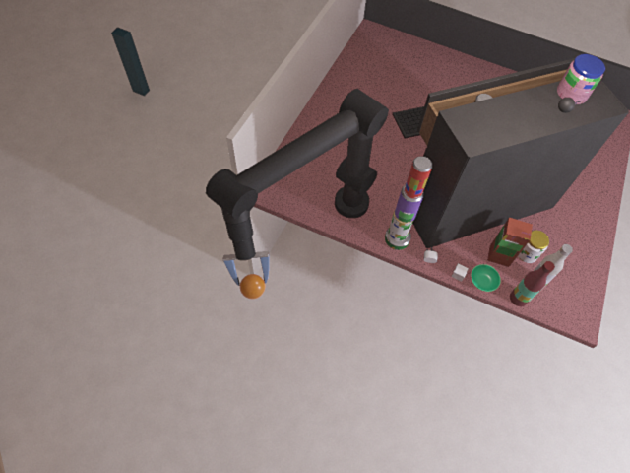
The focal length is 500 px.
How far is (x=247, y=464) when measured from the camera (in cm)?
189.6

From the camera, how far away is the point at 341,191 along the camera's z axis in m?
1.744

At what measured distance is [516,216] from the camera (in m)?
1.722

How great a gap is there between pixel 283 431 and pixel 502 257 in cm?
105.7

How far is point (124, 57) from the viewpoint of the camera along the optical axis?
2611 millimetres

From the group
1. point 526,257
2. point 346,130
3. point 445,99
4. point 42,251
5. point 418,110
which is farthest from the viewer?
point 42,251

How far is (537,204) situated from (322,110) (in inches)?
34.53

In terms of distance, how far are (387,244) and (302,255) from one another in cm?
73.8

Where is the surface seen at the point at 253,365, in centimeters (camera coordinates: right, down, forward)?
(-25.2, 52.7, 208.5)

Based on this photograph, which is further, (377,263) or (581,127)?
(377,263)

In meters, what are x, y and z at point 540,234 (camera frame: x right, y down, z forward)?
(0.733, -0.008, 1.602)

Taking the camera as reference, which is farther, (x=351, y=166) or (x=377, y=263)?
(x=377, y=263)

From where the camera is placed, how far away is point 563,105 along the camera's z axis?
132.9cm

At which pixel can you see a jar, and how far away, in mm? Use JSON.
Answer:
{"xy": [535, 246], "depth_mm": 1581}

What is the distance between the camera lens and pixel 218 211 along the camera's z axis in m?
2.456

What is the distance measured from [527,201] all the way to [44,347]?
1938 mm

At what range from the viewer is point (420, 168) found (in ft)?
4.359

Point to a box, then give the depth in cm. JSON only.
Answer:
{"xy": [510, 241], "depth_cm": 153.8}

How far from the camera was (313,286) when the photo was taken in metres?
2.272

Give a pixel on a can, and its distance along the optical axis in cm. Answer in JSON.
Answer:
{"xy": [417, 176], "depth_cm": 135.0}
